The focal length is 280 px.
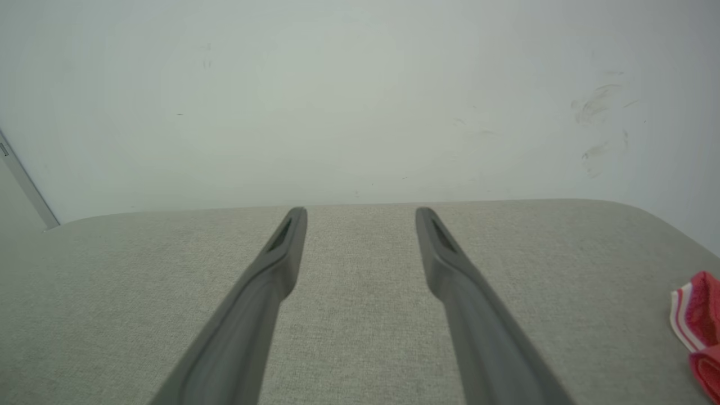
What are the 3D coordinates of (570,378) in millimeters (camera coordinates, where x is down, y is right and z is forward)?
(125, 148, 183)

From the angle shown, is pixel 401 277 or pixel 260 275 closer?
pixel 260 275

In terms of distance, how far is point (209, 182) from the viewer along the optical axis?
679mm

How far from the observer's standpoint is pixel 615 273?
265 mm

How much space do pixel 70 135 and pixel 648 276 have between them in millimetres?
1154

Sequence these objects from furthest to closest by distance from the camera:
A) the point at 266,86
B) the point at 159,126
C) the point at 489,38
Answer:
the point at 159,126, the point at 266,86, the point at 489,38

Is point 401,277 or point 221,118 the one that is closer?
point 401,277

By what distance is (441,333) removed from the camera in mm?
223

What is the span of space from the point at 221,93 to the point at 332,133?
0.824 feet

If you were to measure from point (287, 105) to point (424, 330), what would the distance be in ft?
1.644

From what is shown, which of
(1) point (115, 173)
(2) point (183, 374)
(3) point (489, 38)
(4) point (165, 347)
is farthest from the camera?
(1) point (115, 173)

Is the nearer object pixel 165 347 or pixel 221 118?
pixel 165 347

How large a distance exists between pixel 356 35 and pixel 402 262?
42.0 centimetres

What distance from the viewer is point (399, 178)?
1.984 feet

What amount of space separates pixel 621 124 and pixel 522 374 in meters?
0.655

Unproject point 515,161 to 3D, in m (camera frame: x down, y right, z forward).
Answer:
(-0.075, 0.318, 0.553)

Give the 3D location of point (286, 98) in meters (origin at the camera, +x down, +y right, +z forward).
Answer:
(-0.206, -0.146, 0.565)

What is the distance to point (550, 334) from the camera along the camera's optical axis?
21.3cm

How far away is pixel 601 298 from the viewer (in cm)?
23.9

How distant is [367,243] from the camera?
344 mm

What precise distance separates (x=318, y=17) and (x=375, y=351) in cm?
53.6

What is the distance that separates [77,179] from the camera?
754 millimetres

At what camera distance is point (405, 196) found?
2.034ft
